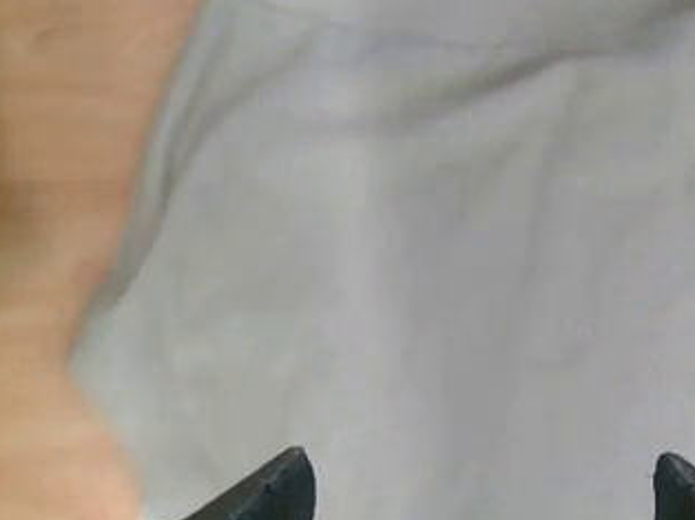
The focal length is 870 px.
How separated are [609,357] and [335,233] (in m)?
0.115

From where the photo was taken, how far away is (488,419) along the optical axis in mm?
327

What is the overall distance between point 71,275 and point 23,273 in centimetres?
1.7

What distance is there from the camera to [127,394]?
33.5cm

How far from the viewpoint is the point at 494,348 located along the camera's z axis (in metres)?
0.326

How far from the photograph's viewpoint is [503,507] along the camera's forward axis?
1.077 ft

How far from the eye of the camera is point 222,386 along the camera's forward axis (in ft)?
1.092

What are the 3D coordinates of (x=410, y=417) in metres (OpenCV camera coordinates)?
(0.024, 0.060, 0.329)

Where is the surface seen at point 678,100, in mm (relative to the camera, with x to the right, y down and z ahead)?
(124, -60, 317)

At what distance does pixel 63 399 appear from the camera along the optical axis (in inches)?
13.27

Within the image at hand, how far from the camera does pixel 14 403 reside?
33.8 cm

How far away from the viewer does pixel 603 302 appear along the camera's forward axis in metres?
0.322

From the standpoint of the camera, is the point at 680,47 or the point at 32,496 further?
the point at 32,496

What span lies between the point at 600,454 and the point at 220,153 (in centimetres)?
18.3

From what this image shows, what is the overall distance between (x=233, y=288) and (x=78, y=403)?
73 mm

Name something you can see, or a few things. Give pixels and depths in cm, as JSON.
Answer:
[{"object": "tan cloth", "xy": [649, 222], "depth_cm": 32.0}]
